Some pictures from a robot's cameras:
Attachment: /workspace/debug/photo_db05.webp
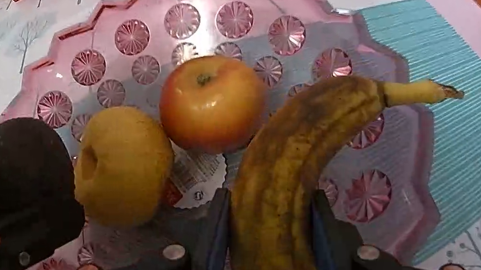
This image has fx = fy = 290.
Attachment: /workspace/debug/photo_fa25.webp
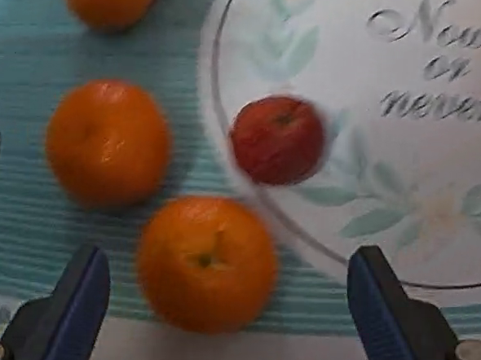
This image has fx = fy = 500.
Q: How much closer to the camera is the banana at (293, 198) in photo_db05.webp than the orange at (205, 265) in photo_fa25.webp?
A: 3.6 cm
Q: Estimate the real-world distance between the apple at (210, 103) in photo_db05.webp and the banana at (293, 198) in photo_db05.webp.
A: About 7.5 cm
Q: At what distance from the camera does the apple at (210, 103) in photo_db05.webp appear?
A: About 15.5 cm
